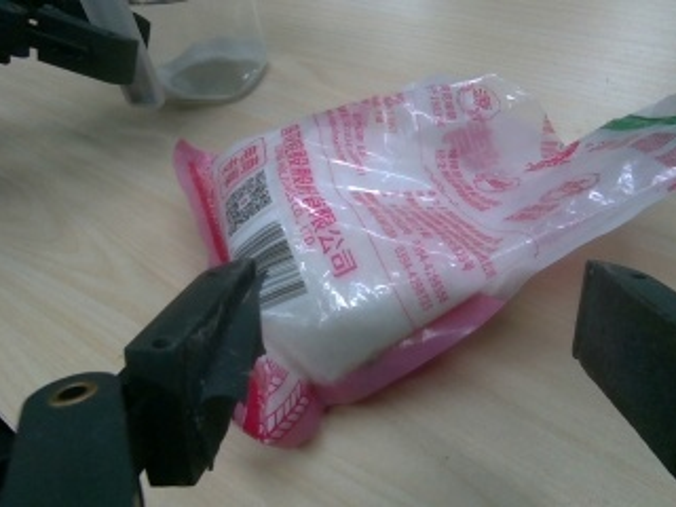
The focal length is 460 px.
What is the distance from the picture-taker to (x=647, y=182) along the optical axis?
0.135 meters

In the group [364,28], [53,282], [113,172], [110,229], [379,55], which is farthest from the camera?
[364,28]

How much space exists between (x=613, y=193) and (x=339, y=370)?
0.100m

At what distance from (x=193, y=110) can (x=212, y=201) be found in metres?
0.139

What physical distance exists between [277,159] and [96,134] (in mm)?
188

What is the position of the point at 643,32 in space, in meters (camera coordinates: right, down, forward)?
(0.217, -0.157, 0.307)

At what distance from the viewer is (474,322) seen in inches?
5.40

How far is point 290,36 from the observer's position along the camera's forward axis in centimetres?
37.0

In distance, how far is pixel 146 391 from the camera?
0.067 meters

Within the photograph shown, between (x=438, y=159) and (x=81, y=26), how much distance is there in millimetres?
176

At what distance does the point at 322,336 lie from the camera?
135 mm

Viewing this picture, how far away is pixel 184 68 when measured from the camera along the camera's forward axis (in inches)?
12.19

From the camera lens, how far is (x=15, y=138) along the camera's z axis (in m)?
0.313

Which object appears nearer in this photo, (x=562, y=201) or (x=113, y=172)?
(x=562, y=201)

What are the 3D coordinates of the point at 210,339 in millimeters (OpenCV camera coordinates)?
(-20, 14, 75)

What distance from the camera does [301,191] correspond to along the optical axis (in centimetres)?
15.8

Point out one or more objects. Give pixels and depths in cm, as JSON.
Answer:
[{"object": "pink-printed bag", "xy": [393, 231], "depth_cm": 14.3}]

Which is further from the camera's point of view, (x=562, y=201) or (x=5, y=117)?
(x=5, y=117)
